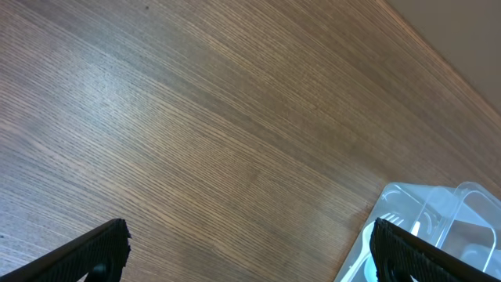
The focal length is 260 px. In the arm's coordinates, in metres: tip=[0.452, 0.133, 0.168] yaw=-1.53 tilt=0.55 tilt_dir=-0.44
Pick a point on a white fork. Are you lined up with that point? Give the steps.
White fork: pixel (358, 262)
Where the gripper would land: (204, 177)
Error right in the image ~ 0.192 m
Error up in the image ~ -0.110 m
Image right, in the arm's axes = (cos(yaw), sin(yaw)) = (cos(-1.53), sin(-1.53)) = (0.041, -0.999)
Image up, in the arm's axes = (-sin(yaw), cos(yaw)) = (0.999, 0.041)
Move = error right * image right + error up * image up = 0.192 * (0.041, -0.999) + (-0.110) * (0.999, 0.041) = (-0.102, -0.196) m
Goal = tip + move = (0.452, 0.133) + (-0.102, -0.196) = (0.350, -0.063) m
Distance to move = sqrt((-0.102)**2 + (-0.196)**2) = 0.221 m
Lined up (within 0.02 m)? 0.221 >= 0.02, so no
